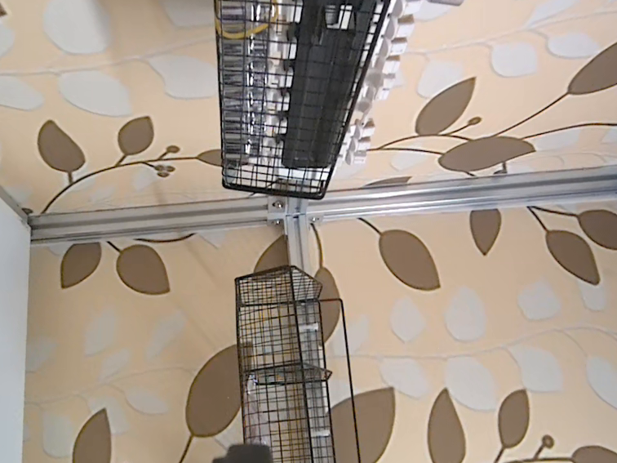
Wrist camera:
Query: which is nearer, point (x=260, y=135) or point (x=101, y=362)
Result: point (x=260, y=135)
Query: In three-dimensional space, how far apart are point (x=59, y=333) and point (x=193, y=173)? [cm]
Result: 31.4
Query: How far is point (x=260, y=135) away from point (x=320, y=334)? [cm]
Result: 43.6
Query: Which has the larger distance to the camera, point (x=517, y=66) or point (x=320, y=334)?
Result: point (x=320, y=334)
